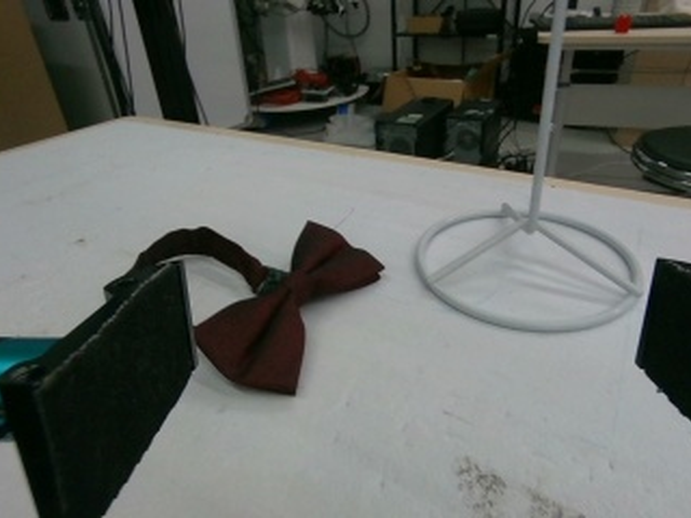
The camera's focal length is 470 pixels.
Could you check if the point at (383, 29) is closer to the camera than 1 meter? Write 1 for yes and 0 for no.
0
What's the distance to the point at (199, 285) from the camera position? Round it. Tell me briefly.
Around 0.3 meters.
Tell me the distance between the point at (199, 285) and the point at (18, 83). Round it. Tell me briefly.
That's roughly 1.7 meters.
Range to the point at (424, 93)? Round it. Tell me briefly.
Approximately 2.4 meters.
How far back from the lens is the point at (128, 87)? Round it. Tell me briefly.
It's roughly 1.3 meters from the lens.
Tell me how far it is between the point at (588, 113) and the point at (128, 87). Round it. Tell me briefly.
About 1.5 meters, straight-line.
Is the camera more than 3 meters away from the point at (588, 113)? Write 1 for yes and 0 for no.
0
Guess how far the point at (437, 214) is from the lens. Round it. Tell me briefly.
It's 0.4 meters away.
